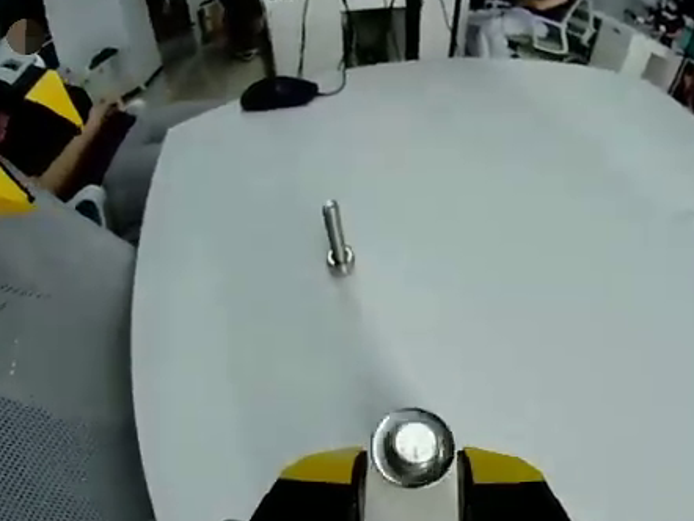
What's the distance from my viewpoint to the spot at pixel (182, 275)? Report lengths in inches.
10.1 in
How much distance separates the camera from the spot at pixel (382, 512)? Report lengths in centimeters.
13.7 cm
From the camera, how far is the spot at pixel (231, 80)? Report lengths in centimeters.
265.7 cm
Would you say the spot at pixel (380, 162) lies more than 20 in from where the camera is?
nope
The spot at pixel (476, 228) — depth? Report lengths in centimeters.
24.5 cm
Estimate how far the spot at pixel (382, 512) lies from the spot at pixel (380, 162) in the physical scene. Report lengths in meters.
0.284 m
